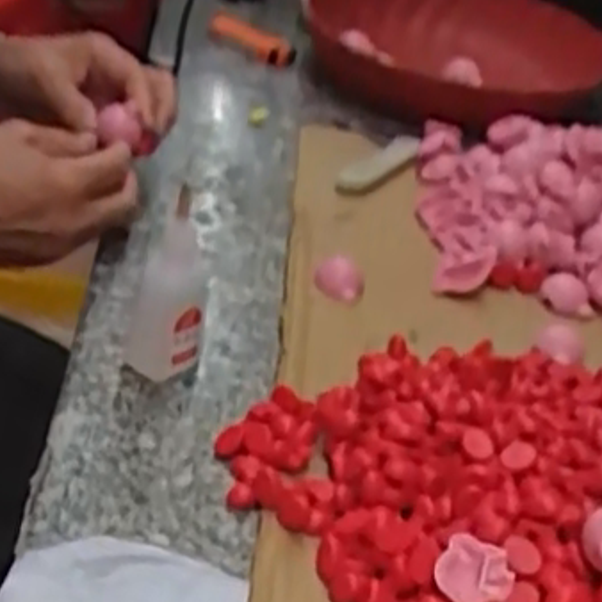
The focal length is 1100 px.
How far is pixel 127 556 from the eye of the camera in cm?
44.6

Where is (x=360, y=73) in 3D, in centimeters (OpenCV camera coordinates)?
(4.4, -17.5, 90.2)

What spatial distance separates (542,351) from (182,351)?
197 mm

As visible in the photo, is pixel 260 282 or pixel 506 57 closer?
pixel 260 282

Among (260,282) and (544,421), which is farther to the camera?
(260,282)

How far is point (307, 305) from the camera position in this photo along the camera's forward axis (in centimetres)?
63.6

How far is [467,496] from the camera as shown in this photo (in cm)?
46.5

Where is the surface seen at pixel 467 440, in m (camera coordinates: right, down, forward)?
(0.072, 0.062, 0.492)

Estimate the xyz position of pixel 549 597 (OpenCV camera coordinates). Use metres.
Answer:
(0.095, 0.115, 0.429)

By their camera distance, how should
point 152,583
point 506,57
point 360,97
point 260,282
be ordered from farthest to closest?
point 506,57 > point 360,97 > point 260,282 > point 152,583

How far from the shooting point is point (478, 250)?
68.4 cm

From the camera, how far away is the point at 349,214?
734 mm

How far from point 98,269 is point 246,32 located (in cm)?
41.0

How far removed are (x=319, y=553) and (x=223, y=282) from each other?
0.23 meters

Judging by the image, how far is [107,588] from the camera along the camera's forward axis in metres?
0.43

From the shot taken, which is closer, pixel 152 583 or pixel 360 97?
pixel 152 583

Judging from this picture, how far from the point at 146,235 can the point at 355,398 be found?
0.673 ft

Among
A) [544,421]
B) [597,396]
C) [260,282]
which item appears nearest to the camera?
[544,421]

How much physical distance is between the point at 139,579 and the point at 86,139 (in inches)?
12.09

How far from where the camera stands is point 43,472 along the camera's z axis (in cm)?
48.9

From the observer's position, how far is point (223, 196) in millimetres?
740

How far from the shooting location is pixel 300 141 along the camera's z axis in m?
0.84

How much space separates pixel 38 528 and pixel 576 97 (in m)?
0.59
